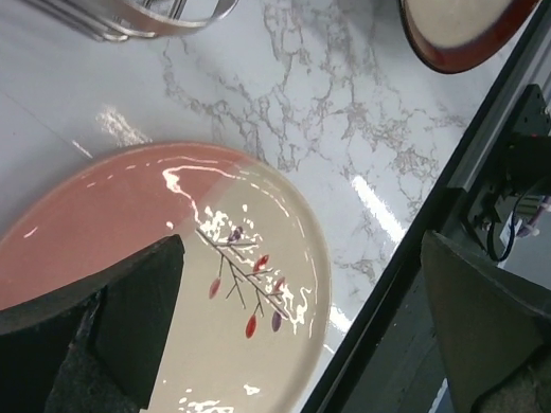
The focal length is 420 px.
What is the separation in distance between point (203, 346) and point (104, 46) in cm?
17.7

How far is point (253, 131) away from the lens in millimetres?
263

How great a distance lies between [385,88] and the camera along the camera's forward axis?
325mm

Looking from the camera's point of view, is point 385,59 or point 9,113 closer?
point 9,113

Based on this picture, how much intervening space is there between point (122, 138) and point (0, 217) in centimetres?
6.5

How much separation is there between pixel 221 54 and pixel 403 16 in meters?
0.11

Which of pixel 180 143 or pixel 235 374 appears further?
pixel 235 374

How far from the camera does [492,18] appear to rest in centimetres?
30.5

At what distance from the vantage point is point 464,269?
0.348 ft

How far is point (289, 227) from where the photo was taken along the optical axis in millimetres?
276

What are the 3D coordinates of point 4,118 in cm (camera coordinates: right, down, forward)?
(-12.1, -4.0, 19.2)

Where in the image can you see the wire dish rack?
(161, 1)

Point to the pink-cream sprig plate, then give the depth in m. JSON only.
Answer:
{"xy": [225, 256], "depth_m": 0.254}

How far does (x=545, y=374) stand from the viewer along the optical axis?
70 mm

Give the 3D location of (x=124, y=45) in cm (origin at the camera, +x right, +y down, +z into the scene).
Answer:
(-7.7, -8.3, 21.6)

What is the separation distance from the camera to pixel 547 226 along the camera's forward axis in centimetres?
51.4

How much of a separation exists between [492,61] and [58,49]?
39.6 centimetres

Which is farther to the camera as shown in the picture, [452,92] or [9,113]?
[452,92]

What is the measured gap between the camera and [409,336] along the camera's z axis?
37.2 centimetres
